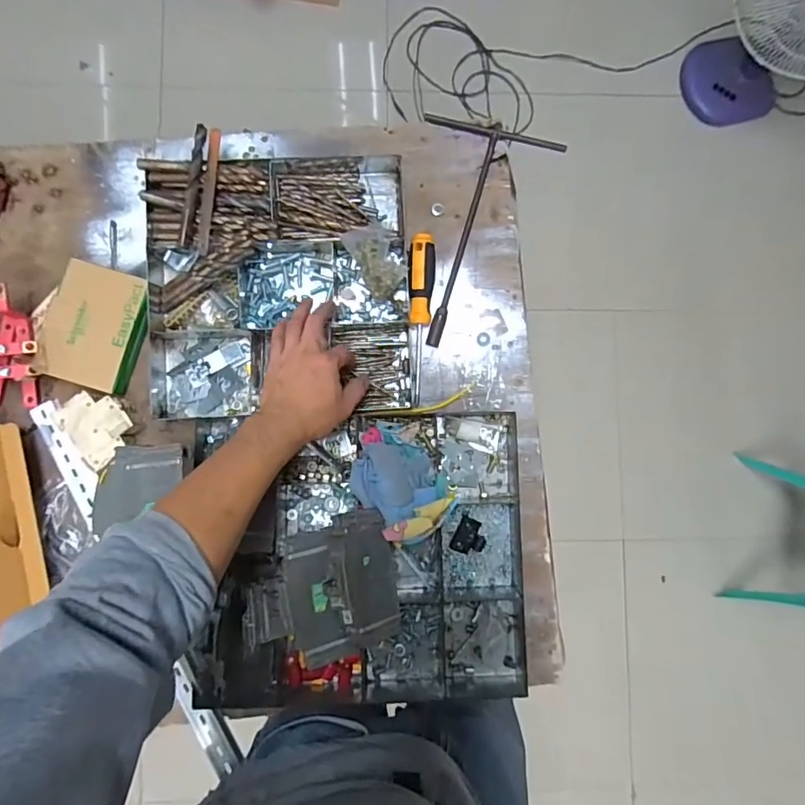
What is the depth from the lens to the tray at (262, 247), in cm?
57.4
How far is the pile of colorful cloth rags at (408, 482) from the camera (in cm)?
53.4
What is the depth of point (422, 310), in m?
0.57
